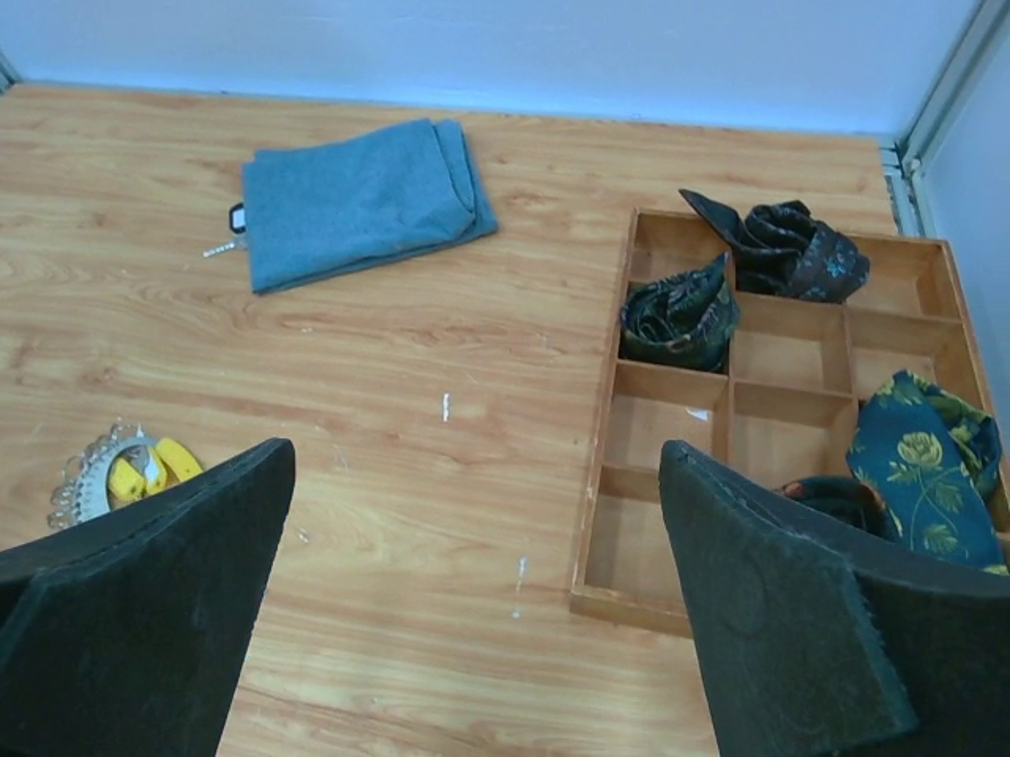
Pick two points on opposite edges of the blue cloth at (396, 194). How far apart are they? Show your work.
Real span ≈ 24.1 cm
Endpoints: (247, 224), (479, 178)
Span in the image = √((479 - 247)² + (224 - 178)²) = 237 px
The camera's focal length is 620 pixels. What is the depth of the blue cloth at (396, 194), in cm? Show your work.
Depth = focal length × real span / span in the image = 620 × 24.1 / 237 = 63.0 cm
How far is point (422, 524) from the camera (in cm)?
44.4
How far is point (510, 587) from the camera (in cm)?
41.4
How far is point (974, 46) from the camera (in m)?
0.580
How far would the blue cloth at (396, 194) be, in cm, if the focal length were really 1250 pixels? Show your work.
Depth = focal length × real span / span in the image = 1250 × 24.1 / 237 = 127.1 cm
